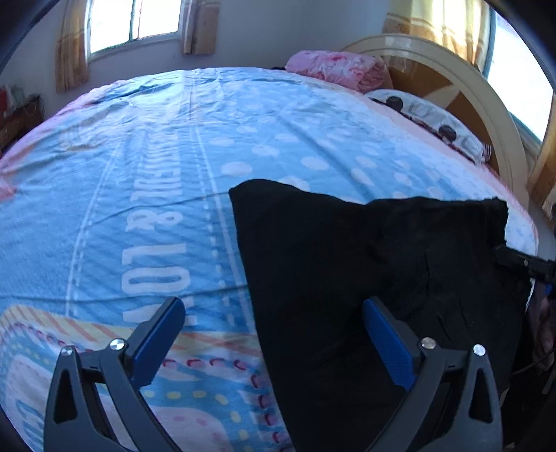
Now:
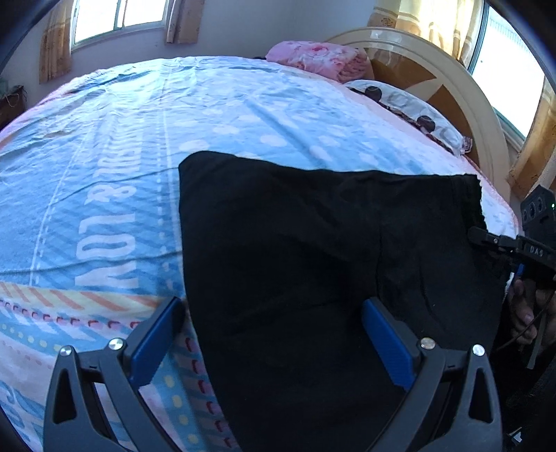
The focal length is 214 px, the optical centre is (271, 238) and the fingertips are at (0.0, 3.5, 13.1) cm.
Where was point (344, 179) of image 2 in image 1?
[393, 209]
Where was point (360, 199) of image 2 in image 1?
[408, 229]
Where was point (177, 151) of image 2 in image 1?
[220, 173]
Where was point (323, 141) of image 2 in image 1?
[361, 162]
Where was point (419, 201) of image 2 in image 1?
[456, 226]
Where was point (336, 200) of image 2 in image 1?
[387, 230]
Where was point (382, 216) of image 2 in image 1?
[426, 244]
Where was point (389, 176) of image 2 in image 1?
[428, 202]
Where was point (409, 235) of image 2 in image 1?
[447, 258]
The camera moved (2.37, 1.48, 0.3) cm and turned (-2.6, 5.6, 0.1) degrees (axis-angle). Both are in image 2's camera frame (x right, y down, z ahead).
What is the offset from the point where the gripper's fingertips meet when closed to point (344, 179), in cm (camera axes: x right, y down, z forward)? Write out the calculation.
Same point in image 1: (393, 209)
Lens distortion: too large to triangulate
Estimated depth ~ 14.7 cm
Right of the camera ~ 5.4 cm
Down from the camera ~ -4.4 cm
From the fingertips = (right, down, depth) - fingertips = (5.4, -4.4, 14.7) - (0.0, 3.5, 13.1) = (5.4, -7.9, 1.6) cm
Between the fingers? no
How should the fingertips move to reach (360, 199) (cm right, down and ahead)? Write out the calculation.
Same point in image 1: (408, 229)
Lens distortion: noticeable, but triangulation still works here
With the camera's turn undone = (408, 229) rotated by (2.6, -5.6, -0.1) degrees = (380, 220)
Disparity in y = 220 - 199 = 21 px
Pixels from centre = 220 - 238 = -18 px
Depth = (focal length * move down - pixels from centre * move ahead) / disparity = (214 * 1.48 - (-18) * 0.3) / 21 = (316.72 - (-5.4)) / 21 = 322.12 / 21 = 15.3 cm
Right of the camera ~ 6.9 cm
Down from the camera ~ -3.1 cm
From the fingertips = (right, down, depth) - fingertips = (6.9, -3.1, 15.3) - (0.0, 3.5, 13.1) = (6.9, -6.6, 2.2) cm
Between the fingers? no
